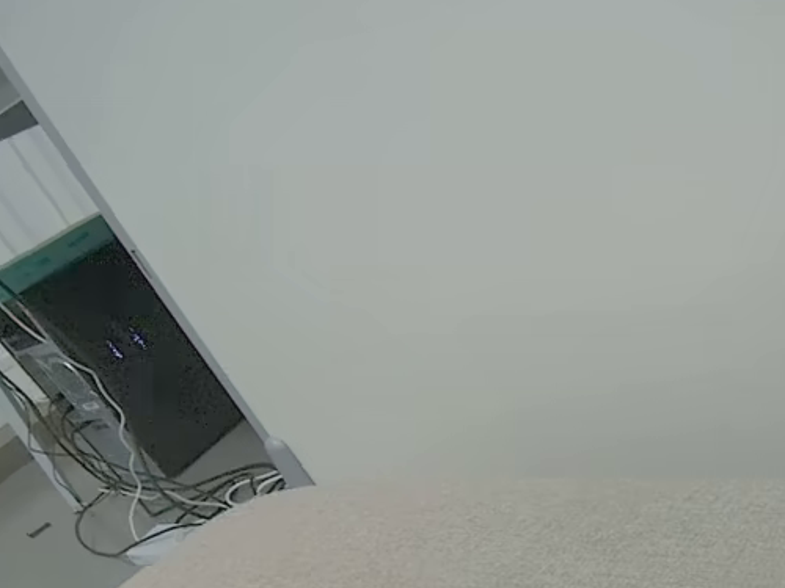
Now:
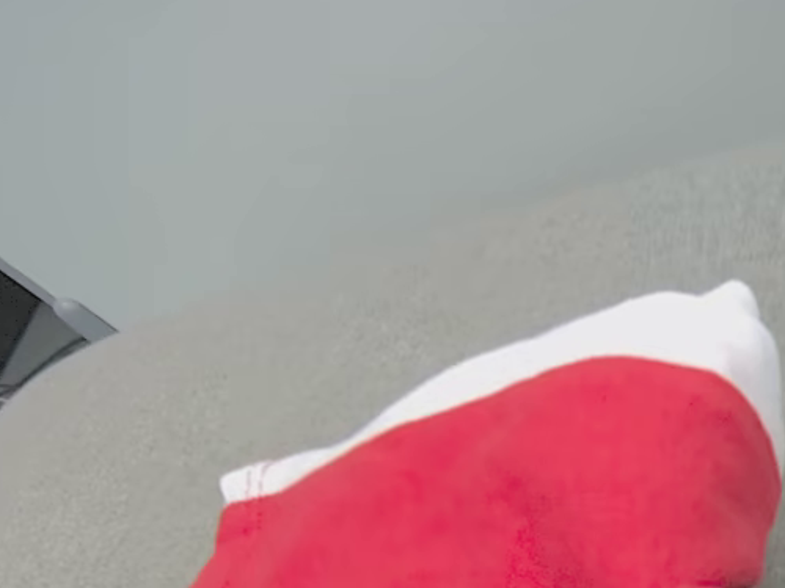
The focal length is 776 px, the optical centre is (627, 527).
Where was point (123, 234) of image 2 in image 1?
[339, 403]
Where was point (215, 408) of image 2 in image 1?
[413, 559]
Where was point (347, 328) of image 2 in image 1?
[526, 529]
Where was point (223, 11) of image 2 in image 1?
[485, 281]
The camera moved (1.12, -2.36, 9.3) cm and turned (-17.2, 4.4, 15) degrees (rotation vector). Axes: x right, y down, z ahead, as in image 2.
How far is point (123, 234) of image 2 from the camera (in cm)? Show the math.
In image 1: (339, 403)
Lens distortion: too large to triangulate
Estimated depth ~ 74.8 cm
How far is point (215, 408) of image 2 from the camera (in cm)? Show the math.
In image 1: (413, 559)
Lens distortion: small
Corrected for the turn = (413, 559) rotated by (17.2, -4.4, -15) degrees = (327, 388)
Parallax in x = 327 - 215 = 112 px
Pixels from centre = 327 - 627 = -300 px
Depth = (focal length * move right - pixels from centre * move ahead) / parallax = (776 * 1.12 - (-300) * 9.3) / 112 = (869.12 - (-2790)) / 112 = 3659.12 / 112 = 32.7 cm
